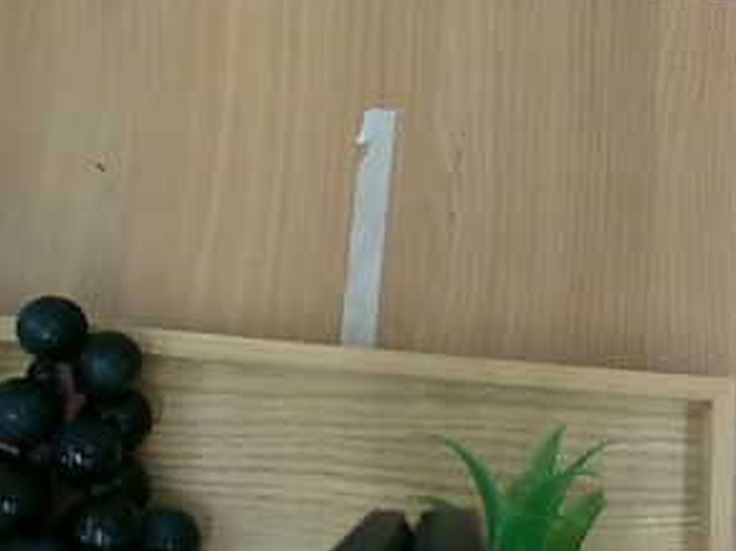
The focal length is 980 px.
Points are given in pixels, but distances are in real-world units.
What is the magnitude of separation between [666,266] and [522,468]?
90 millimetres

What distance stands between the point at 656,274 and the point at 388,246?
98 mm

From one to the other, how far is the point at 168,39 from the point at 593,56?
0.16 meters

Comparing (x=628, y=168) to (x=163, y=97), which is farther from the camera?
(x=163, y=97)

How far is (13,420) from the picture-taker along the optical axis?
31.4 centimetres

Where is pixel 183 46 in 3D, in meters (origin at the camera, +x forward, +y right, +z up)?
(0.387, -0.068, 0.087)

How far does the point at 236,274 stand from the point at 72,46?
0.11 meters

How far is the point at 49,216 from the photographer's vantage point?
1.241ft

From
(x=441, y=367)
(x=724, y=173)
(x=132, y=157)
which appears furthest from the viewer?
(x=132, y=157)

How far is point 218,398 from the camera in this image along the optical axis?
0.35 meters

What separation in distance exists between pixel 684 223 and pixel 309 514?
0.550ft

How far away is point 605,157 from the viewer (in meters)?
0.36

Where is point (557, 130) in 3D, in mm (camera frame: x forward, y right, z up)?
(362, 71, 55)

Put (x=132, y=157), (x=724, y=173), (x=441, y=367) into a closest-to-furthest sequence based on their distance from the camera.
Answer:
(x=441, y=367), (x=724, y=173), (x=132, y=157)

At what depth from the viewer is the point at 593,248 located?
0.35 metres

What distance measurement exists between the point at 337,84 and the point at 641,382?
0.16 meters

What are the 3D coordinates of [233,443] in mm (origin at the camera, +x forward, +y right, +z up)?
(343, -44, -57)

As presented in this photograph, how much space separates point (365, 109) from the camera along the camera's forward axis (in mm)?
373

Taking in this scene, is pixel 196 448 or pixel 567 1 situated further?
pixel 567 1

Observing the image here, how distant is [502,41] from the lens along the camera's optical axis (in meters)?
0.37

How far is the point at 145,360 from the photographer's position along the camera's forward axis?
1.153 ft

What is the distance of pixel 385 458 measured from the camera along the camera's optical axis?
33.6cm
